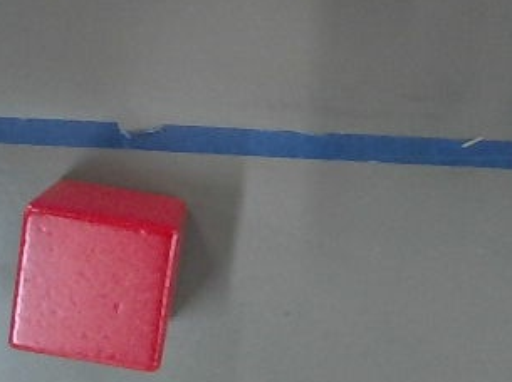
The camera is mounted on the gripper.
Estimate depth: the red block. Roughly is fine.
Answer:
23 centimeters
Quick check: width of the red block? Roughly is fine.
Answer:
5 centimeters
